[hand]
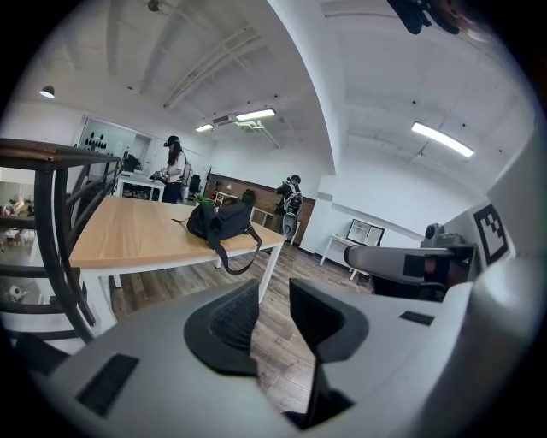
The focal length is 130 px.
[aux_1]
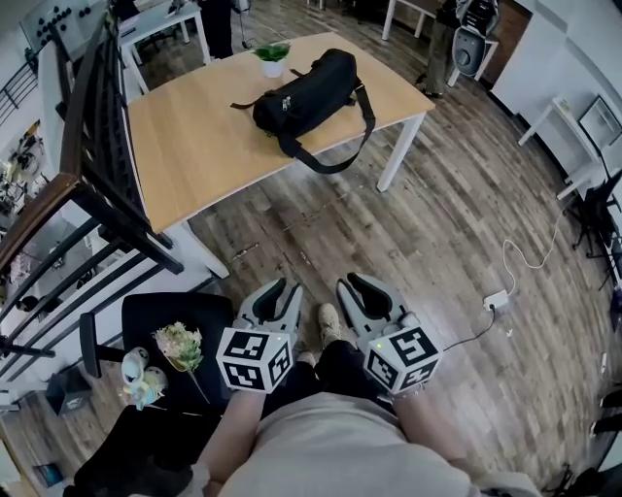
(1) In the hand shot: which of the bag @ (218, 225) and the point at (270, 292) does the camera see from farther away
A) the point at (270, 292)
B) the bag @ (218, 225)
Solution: A
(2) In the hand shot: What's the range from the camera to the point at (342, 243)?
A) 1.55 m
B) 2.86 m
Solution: B
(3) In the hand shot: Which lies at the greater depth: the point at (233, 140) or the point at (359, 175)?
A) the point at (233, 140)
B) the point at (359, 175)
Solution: A
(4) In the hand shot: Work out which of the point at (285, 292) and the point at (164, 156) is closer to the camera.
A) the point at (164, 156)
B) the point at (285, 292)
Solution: B
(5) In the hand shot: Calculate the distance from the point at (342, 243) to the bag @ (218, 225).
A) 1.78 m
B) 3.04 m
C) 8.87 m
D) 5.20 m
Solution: B
